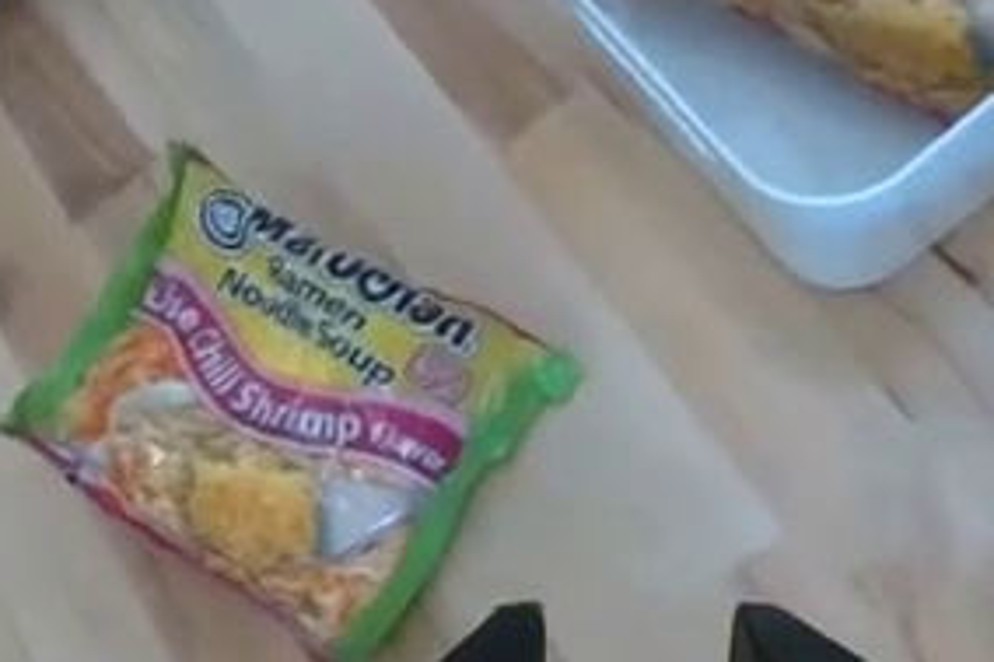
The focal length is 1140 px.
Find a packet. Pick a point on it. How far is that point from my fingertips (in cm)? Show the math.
Where the fingertips would meet: at (643, 655), depth: about 10.9 cm
Packet: at (281, 404), depth: about 31.7 cm
Forward = object depth - fingertip depth = 31.7 - 10.9 = 20.8 cm
Right of the fingertips: about -8.1 cm
Down from the fingertips: about -3.4 cm
Distance = sqrt(forward^2 + right^2 + down^2) = sqrt(20.8^2 + (-8.1)^2 + (-3.4)^2) = 22.6 cm
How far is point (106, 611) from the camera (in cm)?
36.6
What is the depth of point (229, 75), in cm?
39.4
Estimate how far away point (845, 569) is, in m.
0.301
